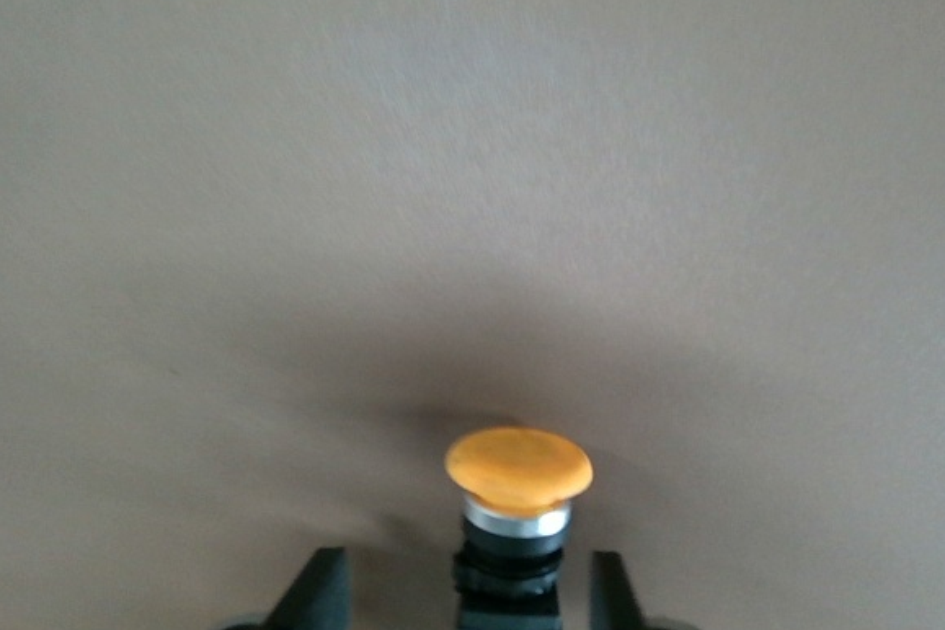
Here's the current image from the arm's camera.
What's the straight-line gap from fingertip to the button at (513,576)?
12 mm
